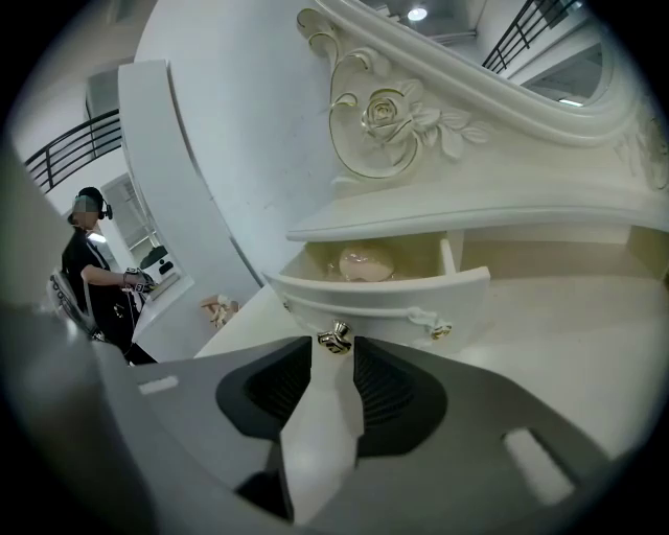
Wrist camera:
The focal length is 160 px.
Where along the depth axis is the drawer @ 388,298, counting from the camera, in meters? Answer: 0.090m
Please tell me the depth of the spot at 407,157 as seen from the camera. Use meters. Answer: 0.175m
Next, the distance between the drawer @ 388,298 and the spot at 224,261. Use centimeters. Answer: 77.8cm
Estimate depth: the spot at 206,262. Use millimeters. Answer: 578mm
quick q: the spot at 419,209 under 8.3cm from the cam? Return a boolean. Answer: false
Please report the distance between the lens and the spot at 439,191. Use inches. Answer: 5.4in
